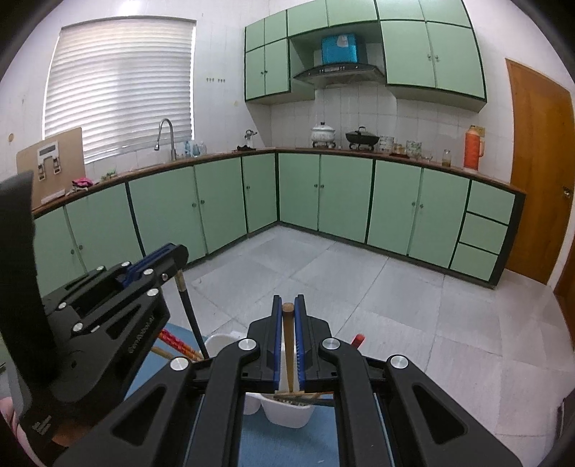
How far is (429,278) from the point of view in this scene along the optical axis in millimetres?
1374

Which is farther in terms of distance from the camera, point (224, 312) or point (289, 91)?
point (289, 91)

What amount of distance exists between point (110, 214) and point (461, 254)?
7.733ft

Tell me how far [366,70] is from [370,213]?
1.184m

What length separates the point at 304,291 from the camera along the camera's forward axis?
133.8 cm

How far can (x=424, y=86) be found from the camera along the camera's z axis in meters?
1.030

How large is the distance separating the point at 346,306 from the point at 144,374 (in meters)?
1.090

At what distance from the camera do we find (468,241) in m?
1.187

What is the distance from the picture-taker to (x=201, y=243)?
1.585 meters

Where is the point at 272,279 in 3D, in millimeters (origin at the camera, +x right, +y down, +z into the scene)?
(-98, 234, 1453)

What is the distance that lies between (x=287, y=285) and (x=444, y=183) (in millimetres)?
1279

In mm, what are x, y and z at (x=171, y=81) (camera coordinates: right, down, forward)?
(-1051, -1471, 1369)

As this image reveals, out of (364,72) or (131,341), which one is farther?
(364,72)

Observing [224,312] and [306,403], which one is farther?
[224,312]

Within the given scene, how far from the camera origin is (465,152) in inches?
41.90

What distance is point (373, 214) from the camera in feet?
5.350

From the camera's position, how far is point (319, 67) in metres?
1.424

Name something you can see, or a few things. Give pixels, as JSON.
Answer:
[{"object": "wooden chopstick", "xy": [288, 345]}, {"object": "blue mat", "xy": [288, 445]}]
